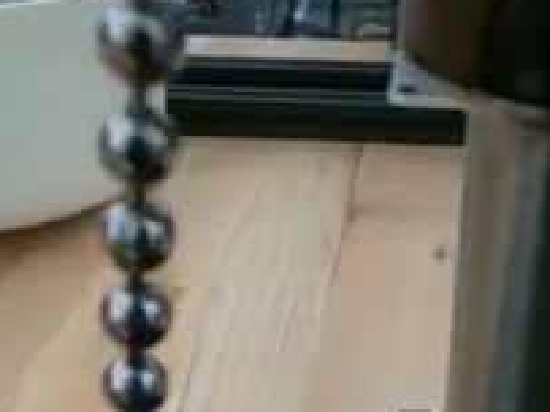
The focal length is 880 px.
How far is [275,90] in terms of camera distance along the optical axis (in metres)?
0.484

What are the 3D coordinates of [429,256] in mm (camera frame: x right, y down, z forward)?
(63, 20, 349)

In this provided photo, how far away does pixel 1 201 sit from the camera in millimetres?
340

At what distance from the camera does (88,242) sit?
36.6cm

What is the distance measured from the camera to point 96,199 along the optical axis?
365mm

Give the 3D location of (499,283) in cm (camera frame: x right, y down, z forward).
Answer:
(1.4, 0.5, 5.5)

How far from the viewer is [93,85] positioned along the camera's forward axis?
34.6 cm

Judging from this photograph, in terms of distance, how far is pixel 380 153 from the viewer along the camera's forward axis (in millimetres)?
443

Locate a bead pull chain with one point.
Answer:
(136,218)

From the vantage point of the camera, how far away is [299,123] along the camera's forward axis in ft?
1.515

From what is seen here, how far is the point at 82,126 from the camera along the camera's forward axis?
348mm
